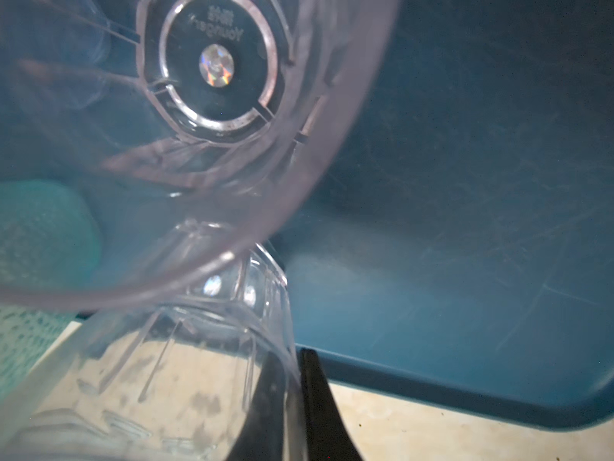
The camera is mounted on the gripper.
- camera depth of the surface at x=311, y=367: 3.3 inches
- the surface at x=277, y=433 depth estimate: 2.5 inches
- distance camera to the surface at x=189, y=69: 4.1 inches
- the surface at x=431, y=84 depth value: 4.4 inches
